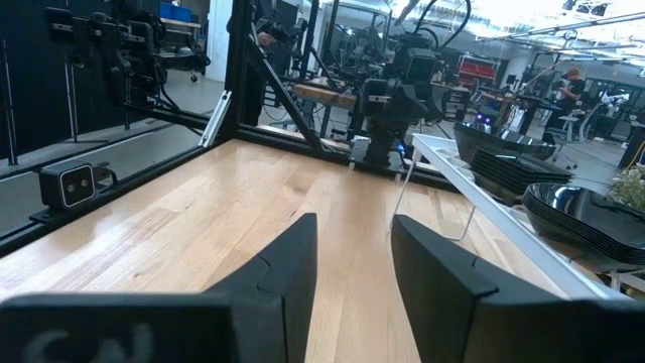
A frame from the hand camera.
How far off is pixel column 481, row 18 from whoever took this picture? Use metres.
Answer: 3.797 m
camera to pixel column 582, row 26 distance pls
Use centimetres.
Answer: 361.7 cm
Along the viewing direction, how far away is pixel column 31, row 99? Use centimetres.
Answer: 169.3 cm
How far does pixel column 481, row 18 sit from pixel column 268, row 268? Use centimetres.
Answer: 460.0 cm
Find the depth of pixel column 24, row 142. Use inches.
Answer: 67.0 in
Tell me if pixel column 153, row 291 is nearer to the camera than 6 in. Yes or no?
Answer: no
